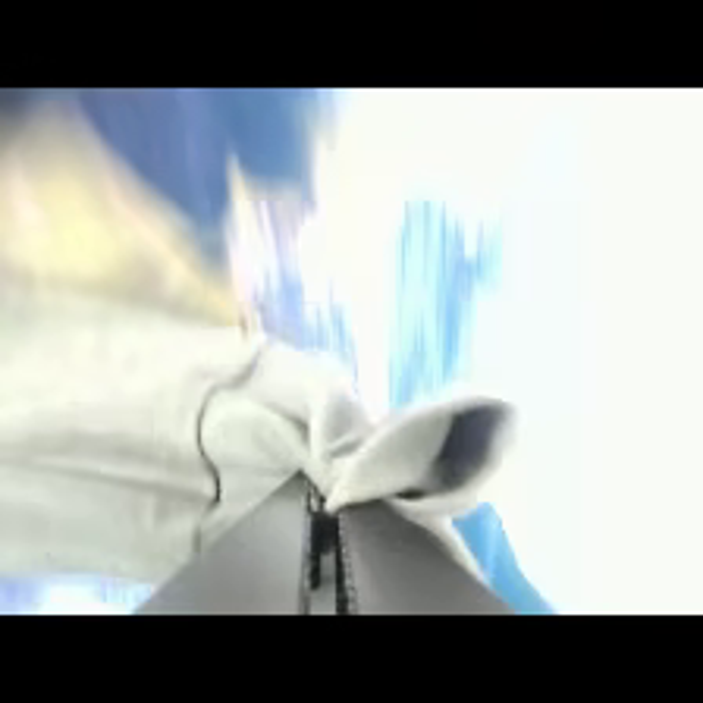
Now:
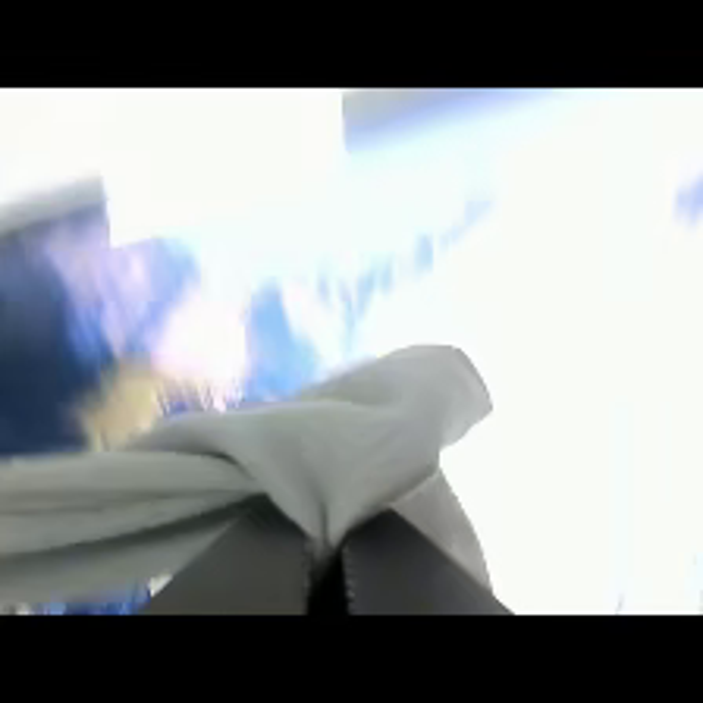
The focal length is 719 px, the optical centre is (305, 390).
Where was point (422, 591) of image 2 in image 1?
on the gripper
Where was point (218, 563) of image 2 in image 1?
on the gripper
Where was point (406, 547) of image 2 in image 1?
on the gripper
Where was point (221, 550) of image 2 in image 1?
on the gripper
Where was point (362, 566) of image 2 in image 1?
on the gripper
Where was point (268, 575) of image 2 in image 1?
on the gripper
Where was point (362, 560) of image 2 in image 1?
on the gripper
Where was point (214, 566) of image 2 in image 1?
on the gripper
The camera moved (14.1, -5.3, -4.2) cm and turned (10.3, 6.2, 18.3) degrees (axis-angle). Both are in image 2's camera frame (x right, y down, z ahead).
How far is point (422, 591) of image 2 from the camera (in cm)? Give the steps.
Same point in image 1: it moves with the camera, so can't triangulate
Estimated depth ≈ 10.4 cm
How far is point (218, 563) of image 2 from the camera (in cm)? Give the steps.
Same point in image 1: it moves with the camera, so can't triangulate
Estimated depth ≈ 11.3 cm
